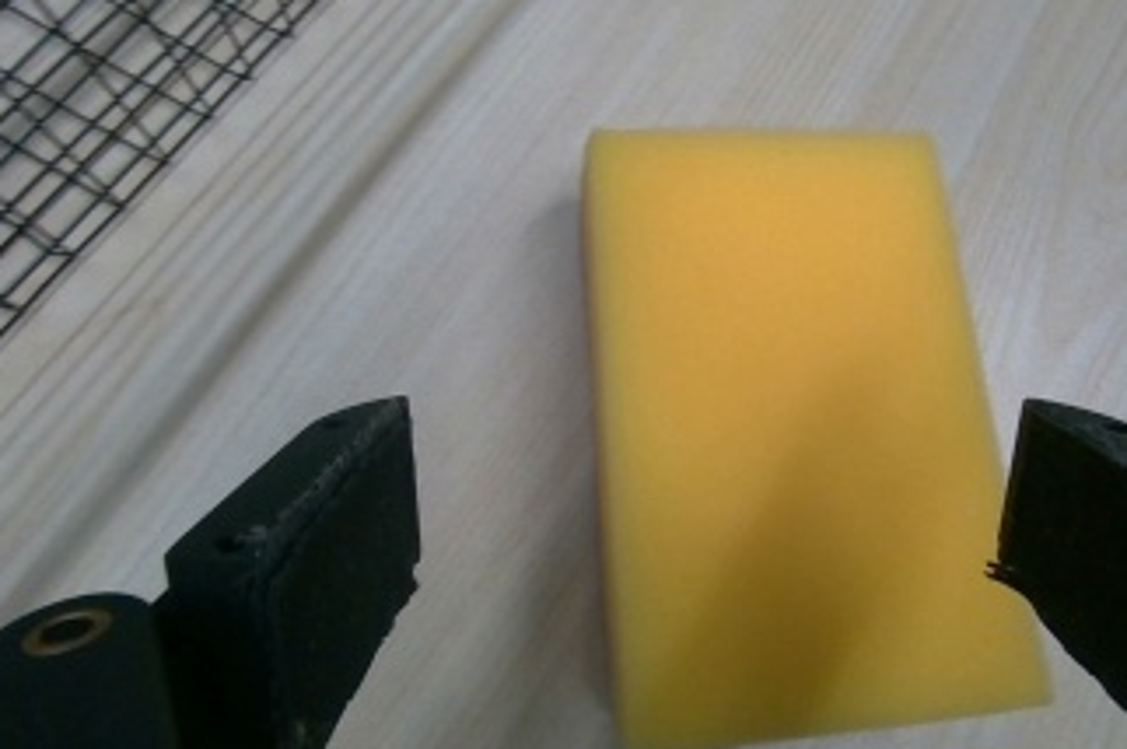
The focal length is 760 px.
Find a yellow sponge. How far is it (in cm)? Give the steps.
Pixel: (810, 617)
Edges: (775, 134), (834, 730)
Span in pixels = √((834 - 775)² + (730 - 134)²) = 599 px
True span ≈ 10.6 cm
Distance = focal length × true span / span in pixels = 760 × 10.6 / 599 = 13.4 cm
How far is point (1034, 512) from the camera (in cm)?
8.9
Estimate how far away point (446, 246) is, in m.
0.163
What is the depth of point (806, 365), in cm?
13.4
